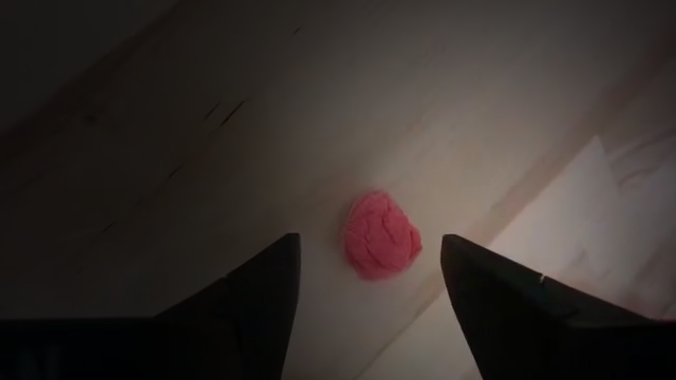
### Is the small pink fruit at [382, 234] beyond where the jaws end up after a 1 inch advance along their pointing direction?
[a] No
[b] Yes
[a] No

